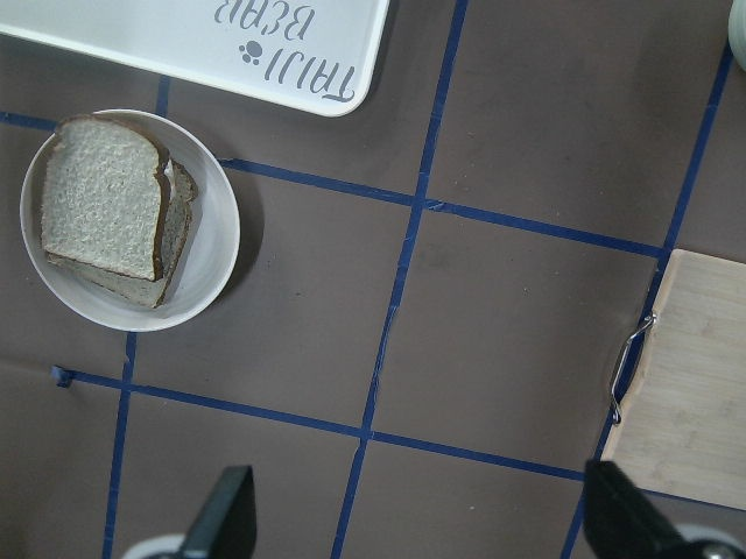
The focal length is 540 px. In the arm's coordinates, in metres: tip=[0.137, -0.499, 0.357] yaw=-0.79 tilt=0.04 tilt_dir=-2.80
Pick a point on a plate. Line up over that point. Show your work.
Plate: at (211, 249)
Where the gripper would land: (395, 285)
Error right in the picture ≈ -0.171 m
Error up in the picture ≈ 0.039 m
Picture right, in the arm's axes = (cos(yaw), sin(yaw)) = (cos(-0.79), sin(-0.79)) = (0.704, -0.710)
Picture up, in the arm's axes = (-sin(yaw), cos(yaw)) = (0.710, 0.704)
Move = error right × picture right + error up × picture up = -0.171 × (0.704, -0.710) + 0.039 × (0.710, 0.704) = (-0.093, 0.149) m
Goal = tip + move = (0.137, -0.499) + (-0.093, 0.149) = (0.044, -0.350) m
Length of the move = √((-0.093)² + 0.149²) = 0.176 m
Lined up to begin with (within 0.02 m)? 0.176 ≥ 0.02, so no
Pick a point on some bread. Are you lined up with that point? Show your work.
Bread: at (107, 186)
Where the gripper would land: (395, 285)
Error right in the picture ≈ -0.241 m
Error up in the picture ≈ 0.098 m
Picture right, in the arm's axes = (cos(yaw), sin(yaw)) = (cos(-0.79), sin(-0.79)) = (0.704, -0.710)
Picture up, in the arm's axes = (-sin(yaw), cos(yaw)) = (0.710, 0.704)
Move = error right × picture right + error up × picture up = -0.241 × (0.704, -0.710) + 0.098 × (0.710, 0.704) = (-0.100, 0.240) m
Goal = tip + move = (0.137, -0.499) + (-0.100, 0.240) = (0.037, -0.259) m
Length of the move = √((-0.100)² + 0.240²) = 0.260 m
Lined up (within 0.02 m)? 0.260 ≥ 0.02, so no
